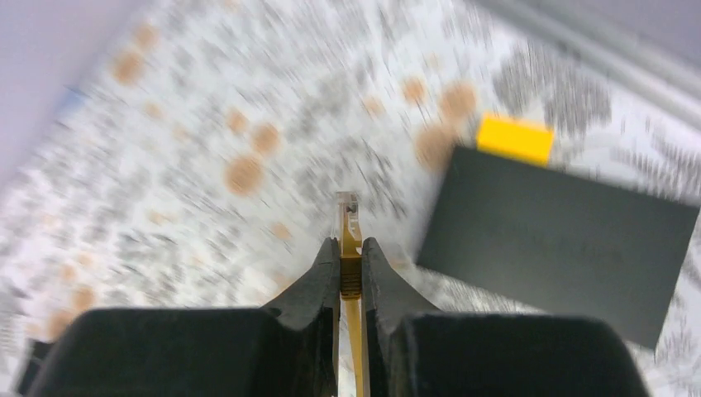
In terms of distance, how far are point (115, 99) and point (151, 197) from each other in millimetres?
128

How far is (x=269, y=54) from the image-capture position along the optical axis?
0.351 meters

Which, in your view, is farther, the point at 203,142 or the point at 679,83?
the point at 203,142

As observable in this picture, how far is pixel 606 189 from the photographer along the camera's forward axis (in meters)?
0.240

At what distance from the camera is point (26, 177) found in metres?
0.419

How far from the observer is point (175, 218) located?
14.02 inches

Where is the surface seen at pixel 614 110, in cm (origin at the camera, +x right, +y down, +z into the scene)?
(19.6, -6.9, 26.6)

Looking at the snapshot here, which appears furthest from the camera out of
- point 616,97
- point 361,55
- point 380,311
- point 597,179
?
point 361,55

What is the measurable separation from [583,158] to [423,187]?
120 millimetres

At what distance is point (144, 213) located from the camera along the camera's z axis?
36.7cm

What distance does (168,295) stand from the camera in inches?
13.68

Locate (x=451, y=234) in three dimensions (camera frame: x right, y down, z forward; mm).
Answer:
(72, 23, 264)

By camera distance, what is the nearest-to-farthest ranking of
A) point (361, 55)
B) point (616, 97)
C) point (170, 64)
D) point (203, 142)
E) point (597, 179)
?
1. point (597, 179)
2. point (616, 97)
3. point (361, 55)
4. point (203, 142)
5. point (170, 64)

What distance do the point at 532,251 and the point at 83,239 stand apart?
0.440 m

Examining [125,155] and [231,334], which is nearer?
[231,334]

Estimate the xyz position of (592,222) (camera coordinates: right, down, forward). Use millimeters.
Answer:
(162, 14, 240)

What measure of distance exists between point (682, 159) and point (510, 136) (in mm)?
120

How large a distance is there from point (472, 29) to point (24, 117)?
47.4cm

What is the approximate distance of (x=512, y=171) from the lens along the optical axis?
0.842 feet

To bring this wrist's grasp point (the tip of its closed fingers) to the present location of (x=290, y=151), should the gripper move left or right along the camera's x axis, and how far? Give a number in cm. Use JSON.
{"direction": "left", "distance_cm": 5.8}

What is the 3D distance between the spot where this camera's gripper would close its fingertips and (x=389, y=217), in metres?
0.154

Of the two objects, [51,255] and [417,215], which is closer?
[417,215]

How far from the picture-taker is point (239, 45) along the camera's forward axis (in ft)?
1.187

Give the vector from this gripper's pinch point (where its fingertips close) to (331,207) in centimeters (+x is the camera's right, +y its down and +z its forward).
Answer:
(-1.9, -1.4, 16.5)

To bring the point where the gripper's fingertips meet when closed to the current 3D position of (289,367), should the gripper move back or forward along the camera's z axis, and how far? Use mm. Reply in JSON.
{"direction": "back", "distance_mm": 110}

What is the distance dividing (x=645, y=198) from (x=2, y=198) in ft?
2.108

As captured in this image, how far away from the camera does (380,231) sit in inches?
11.84
